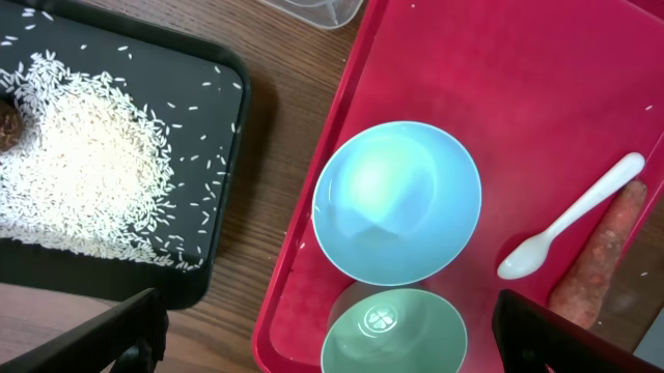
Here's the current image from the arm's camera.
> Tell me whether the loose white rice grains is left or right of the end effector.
Left.
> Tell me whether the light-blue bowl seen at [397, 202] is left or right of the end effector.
Right.
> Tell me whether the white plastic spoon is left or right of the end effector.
Right.
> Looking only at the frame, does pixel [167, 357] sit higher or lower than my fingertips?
Lower.
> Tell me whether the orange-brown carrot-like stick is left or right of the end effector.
Right.
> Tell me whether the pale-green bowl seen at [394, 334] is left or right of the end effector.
Right.
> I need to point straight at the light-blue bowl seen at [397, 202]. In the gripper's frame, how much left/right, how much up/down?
5.4 cm to the right / 6.1 cm down.
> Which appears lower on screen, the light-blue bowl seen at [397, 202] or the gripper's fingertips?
The gripper's fingertips.
